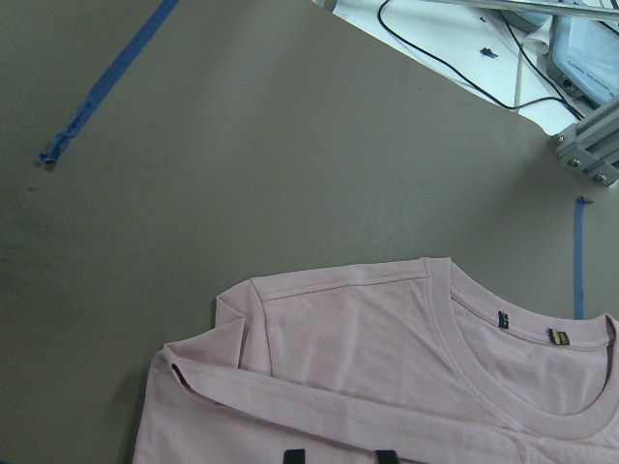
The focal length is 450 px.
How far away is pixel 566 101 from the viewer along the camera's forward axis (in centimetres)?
68.6

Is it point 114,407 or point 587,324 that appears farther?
point 587,324

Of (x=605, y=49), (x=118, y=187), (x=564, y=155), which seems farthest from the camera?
(x=605, y=49)

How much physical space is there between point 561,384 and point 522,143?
0.734 feet

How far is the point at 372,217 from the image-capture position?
1.093 feet

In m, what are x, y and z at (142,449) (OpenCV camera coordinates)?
(-0.083, 0.106, 0.221)

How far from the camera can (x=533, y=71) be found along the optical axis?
68.9cm

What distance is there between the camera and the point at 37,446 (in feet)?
0.684

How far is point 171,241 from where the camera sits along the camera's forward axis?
0.272 m

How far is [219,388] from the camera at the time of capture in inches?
9.56

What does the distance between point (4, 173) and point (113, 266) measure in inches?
3.18

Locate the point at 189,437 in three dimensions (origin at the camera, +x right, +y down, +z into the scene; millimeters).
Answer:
(-62, 104, 231)

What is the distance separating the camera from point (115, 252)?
25.7 centimetres

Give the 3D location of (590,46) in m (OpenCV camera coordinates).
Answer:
(0.467, -0.313, 0.744)

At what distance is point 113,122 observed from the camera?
0.289 meters

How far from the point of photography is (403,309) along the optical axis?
309 millimetres

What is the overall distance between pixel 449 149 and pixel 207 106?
0.208m

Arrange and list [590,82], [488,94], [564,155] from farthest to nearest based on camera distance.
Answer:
[590,82], [488,94], [564,155]

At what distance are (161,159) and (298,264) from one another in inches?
4.41

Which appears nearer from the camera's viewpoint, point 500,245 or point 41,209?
point 41,209

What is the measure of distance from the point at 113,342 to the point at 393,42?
1.726 ft

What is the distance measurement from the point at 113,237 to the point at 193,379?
9.4 centimetres

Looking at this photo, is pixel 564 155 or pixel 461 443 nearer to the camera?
pixel 461 443
